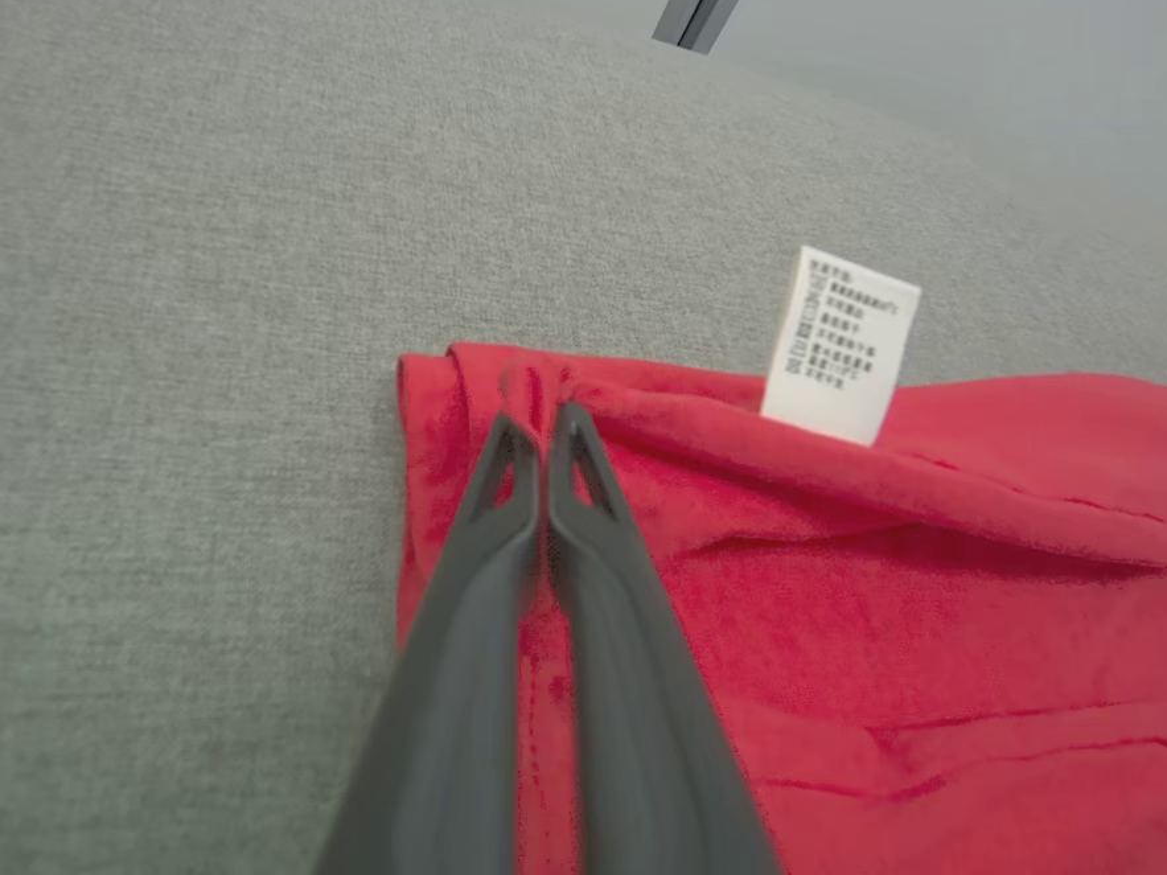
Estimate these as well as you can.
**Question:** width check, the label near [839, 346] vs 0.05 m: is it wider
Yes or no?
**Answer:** no

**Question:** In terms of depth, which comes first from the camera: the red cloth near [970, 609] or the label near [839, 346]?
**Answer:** the label

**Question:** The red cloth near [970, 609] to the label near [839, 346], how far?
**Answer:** approx. 89 mm

